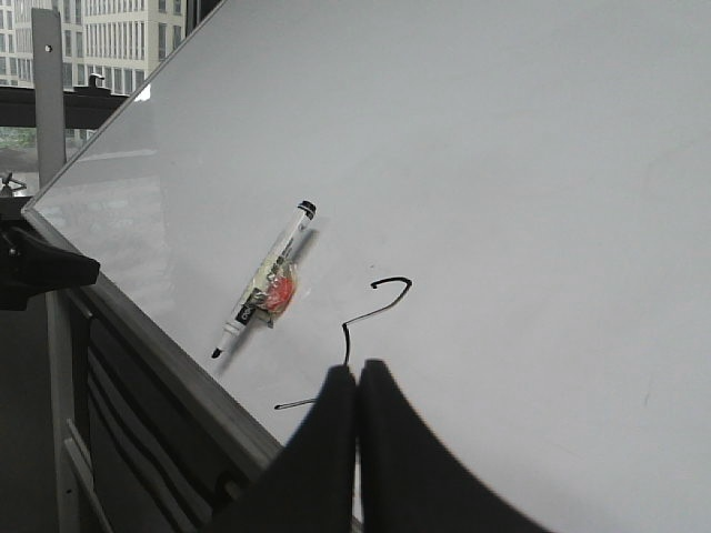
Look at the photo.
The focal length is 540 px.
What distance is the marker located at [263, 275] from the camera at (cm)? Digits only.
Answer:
41
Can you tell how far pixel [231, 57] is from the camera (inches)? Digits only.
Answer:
30
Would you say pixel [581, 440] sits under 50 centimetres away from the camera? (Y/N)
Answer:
Y
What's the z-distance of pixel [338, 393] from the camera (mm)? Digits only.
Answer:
96
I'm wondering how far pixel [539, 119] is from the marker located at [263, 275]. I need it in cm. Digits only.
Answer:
23
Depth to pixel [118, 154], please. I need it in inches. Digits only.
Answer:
30
